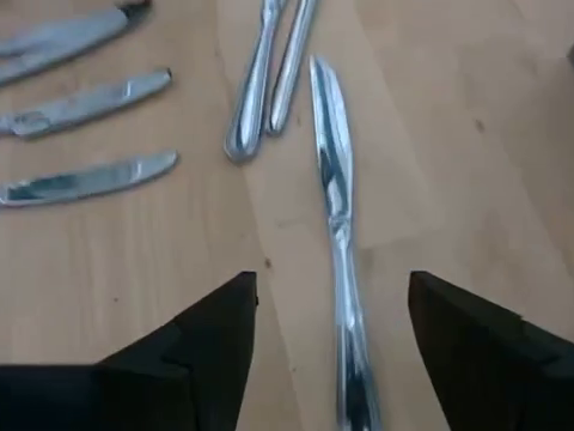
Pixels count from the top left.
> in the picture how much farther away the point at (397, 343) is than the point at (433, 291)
0.091 meters.
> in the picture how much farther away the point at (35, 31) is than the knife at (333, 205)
0.077 meters.
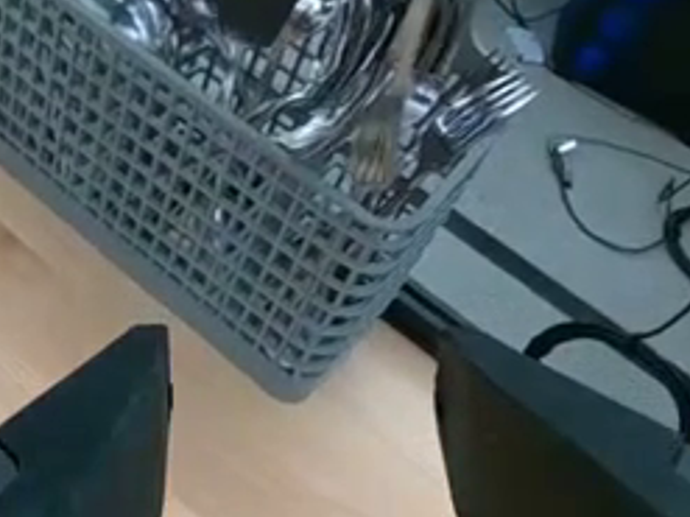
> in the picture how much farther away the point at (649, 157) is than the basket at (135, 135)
1.915 meters.
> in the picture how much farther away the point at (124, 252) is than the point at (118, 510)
0.374 meters.
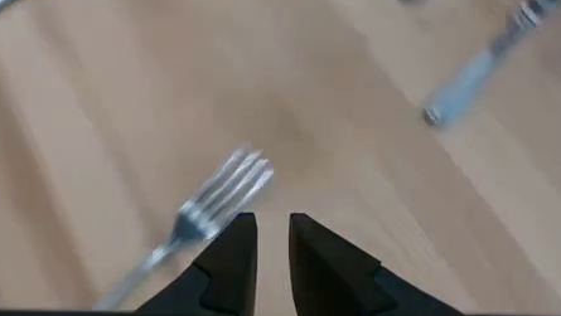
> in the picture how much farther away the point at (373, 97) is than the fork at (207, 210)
0.044 meters.
